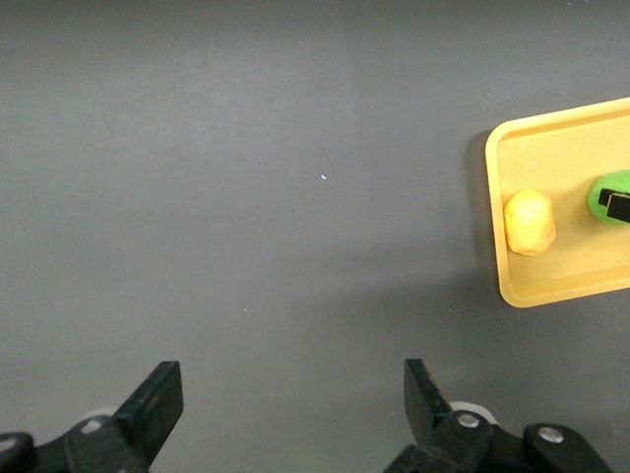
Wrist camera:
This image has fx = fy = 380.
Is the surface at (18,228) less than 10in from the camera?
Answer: no
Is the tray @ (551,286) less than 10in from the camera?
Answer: no
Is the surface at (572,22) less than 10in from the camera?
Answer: no
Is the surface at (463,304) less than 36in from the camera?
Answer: yes
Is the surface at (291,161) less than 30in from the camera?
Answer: yes
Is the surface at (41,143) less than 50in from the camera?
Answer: yes
